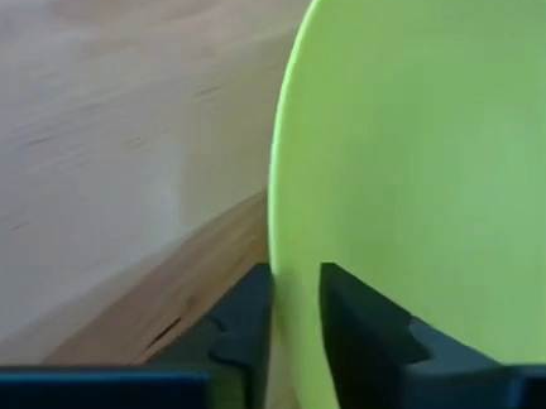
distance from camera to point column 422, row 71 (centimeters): 16.0
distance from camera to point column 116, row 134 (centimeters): 10.4
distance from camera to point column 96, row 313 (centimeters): 10.0
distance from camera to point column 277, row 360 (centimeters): 12.6
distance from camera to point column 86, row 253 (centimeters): 9.9
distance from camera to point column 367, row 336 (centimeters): 6.9
